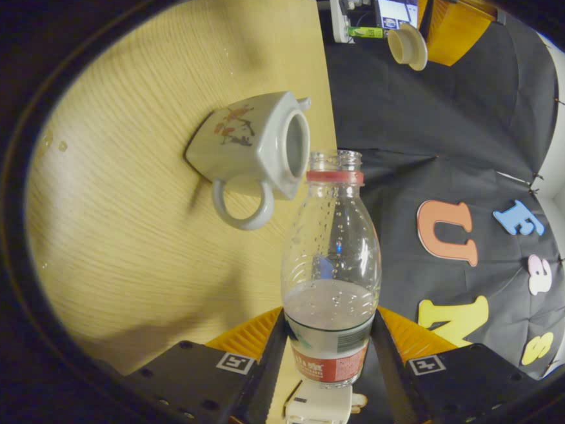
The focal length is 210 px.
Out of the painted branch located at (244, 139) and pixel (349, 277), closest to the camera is pixel (349, 277).
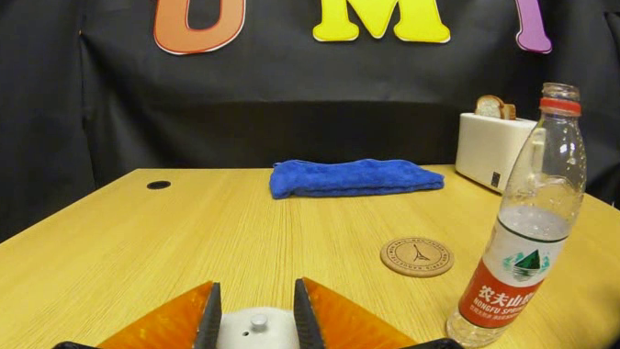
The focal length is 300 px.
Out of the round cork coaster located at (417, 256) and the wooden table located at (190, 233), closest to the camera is the round cork coaster.
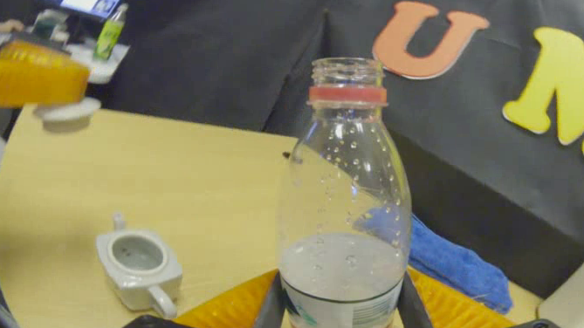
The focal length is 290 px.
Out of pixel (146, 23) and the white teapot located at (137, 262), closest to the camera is the white teapot located at (137, 262).
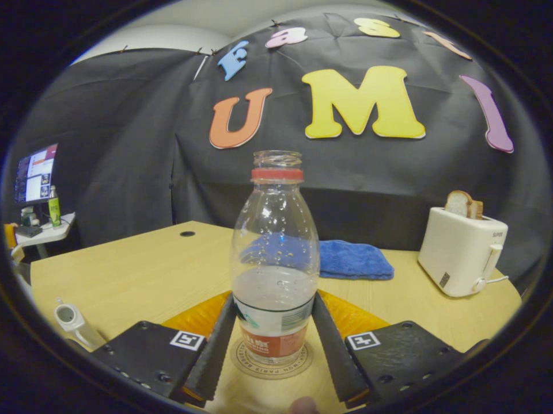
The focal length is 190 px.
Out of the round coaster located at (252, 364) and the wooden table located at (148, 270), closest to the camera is the round coaster.
